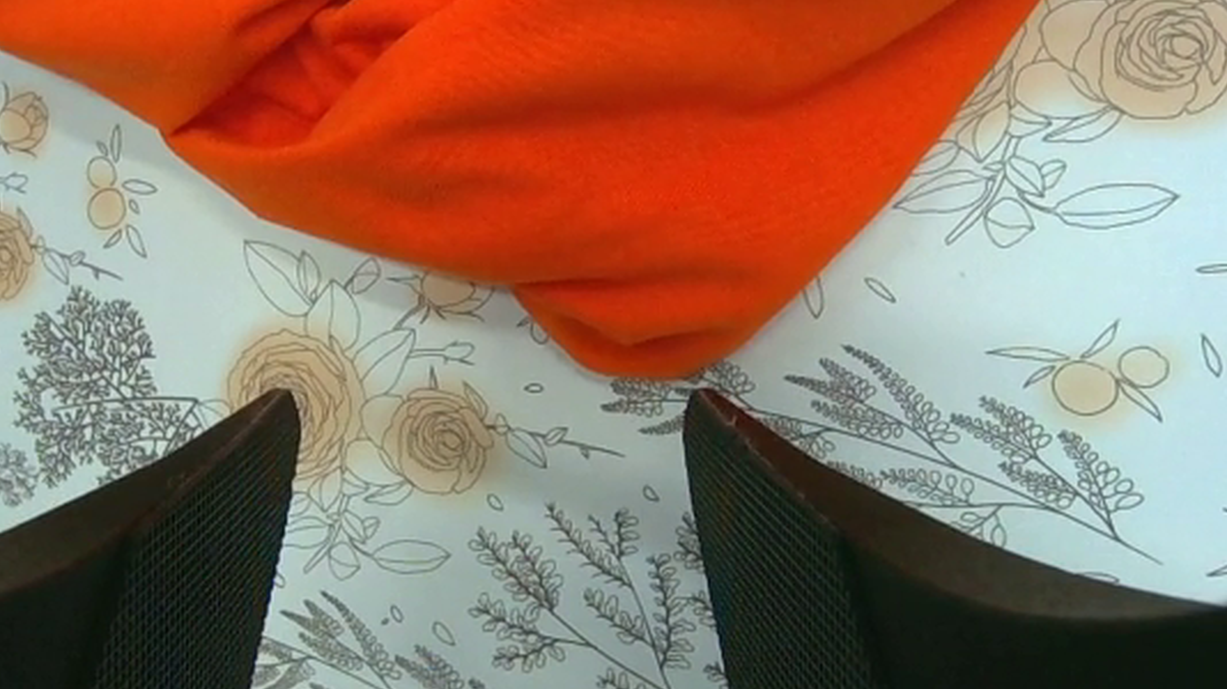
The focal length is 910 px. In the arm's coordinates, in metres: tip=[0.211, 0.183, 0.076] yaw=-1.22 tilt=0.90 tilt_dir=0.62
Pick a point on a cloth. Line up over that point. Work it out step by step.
Cloth: pixel (596, 21)
Going straight down, the gripper lands at: (580, 374)
Error right in the image ≈ 0.015 m
Error up in the image ≈ 0.067 m
Image right, in the arm's axes = (cos(yaw), sin(yaw)) = (cos(-1.22), sin(-1.22)) = (0.344, -0.939)
Image up, in the arm's axes = (-sin(yaw), cos(yaw)) = (0.939, 0.344)
Move = error right × image right + error up × image up = 0.015 × (0.344, -0.939) + 0.067 × (0.939, 0.344) = (0.068, 0.009) m
Target = tip + move = (0.211, 0.183) + (0.068, 0.009) = (0.279, 0.192) m
Length of the move = √(0.068² + 0.009²) = 0.069 m
Lined up before the move (within 0.02 m)? 0.069 ≥ 0.02, so no
